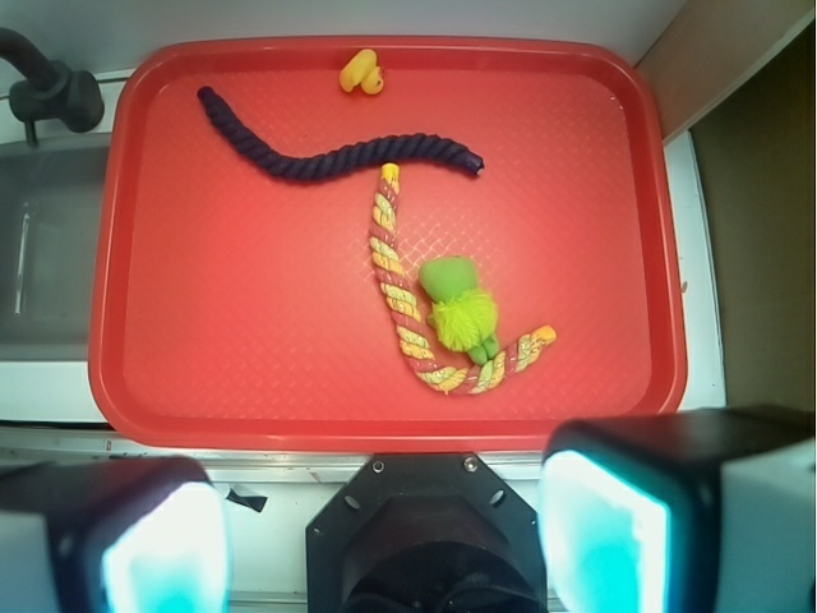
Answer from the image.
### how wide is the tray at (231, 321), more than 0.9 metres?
no

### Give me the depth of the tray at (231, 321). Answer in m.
approximately 0.292 metres

